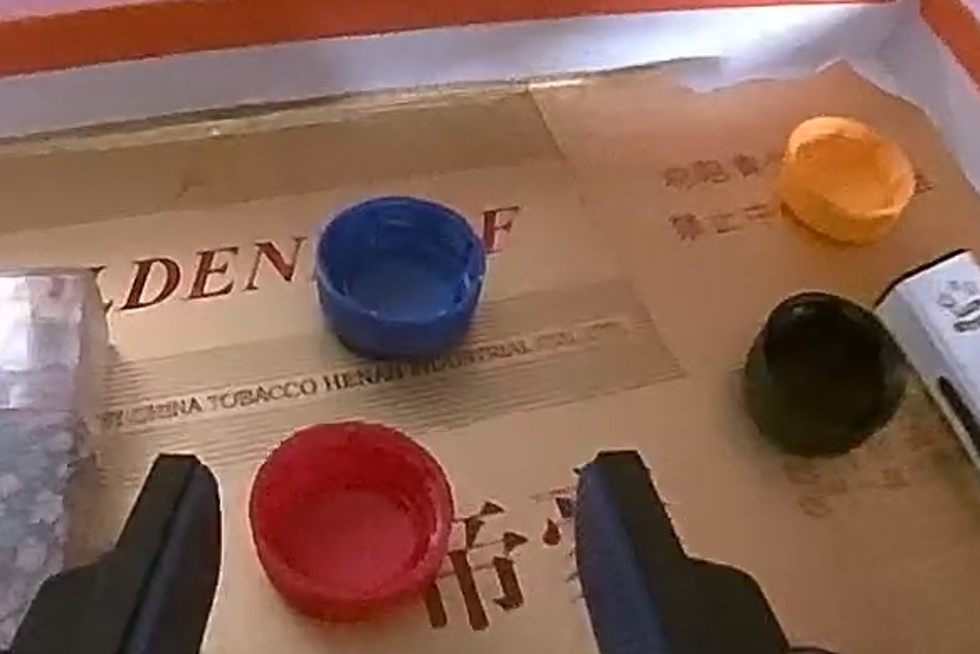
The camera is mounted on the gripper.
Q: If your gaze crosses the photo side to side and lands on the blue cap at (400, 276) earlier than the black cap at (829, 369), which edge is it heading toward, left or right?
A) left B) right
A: B)
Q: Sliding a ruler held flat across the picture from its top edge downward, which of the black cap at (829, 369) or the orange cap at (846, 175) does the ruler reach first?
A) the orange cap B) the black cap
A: A)
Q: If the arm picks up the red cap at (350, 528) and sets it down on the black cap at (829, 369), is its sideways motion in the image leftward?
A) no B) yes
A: A)
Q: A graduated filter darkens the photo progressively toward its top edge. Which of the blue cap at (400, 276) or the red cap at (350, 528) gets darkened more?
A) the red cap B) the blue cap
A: B)
